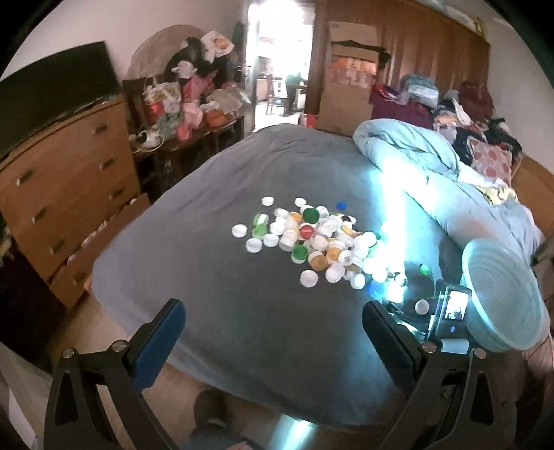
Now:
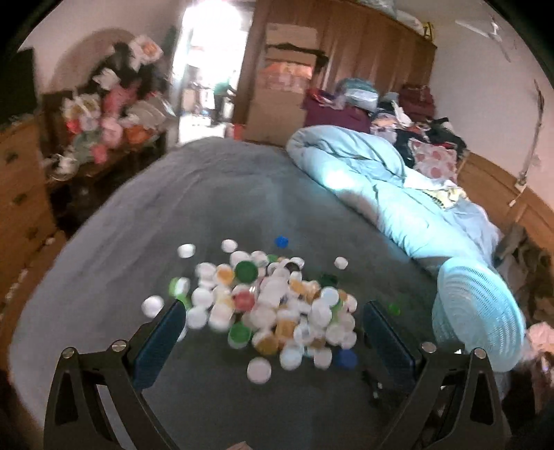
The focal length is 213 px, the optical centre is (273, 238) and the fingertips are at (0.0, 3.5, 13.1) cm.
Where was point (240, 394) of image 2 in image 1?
[291, 290]
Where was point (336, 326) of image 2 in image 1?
[371, 261]
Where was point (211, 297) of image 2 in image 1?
[283, 228]
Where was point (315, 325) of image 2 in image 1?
[355, 255]
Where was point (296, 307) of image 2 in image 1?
[343, 239]
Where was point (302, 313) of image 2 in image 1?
[348, 246]
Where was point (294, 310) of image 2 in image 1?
[342, 241]
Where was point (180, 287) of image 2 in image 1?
[262, 220]
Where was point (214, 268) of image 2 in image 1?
[288, 212]
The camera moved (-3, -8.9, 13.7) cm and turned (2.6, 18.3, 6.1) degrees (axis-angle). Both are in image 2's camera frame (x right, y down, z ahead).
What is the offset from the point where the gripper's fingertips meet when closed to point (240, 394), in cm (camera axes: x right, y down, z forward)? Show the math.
Match in image 1: (291, 290)
Lens distortion: too large to triangulate
Depth by eye ≈ 21.7 cm
Right of the camera ≈ -4.3 cm
Down from the camera ≈ 20.0 cm
From the fingertips = (right, down, depth) - fingertips = (-4.3, 20.0, 21.7) - (0.0, 3.5, 13.1) = (-4.3, 16.5, 8.6) cm
If I closed now, would that point be between the fingertips? no
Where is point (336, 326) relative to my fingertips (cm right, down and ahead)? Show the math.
Match in image 1: (371, 261)
Lens distortion: too large to triangulate
Depth by eye ≈ 30.1 cm
Right of the camera ≈ 9.8 cm
Down from the camera ≈ 13.7 cm
From the fingertips = (right, down, depth) - fingertips = (9.8, 13.7, 30.1) - (0.0, 3.5, 13.1) = (9.8, 10.2, 17.0) cm
If I closed now, would that point be between the fingertips? no
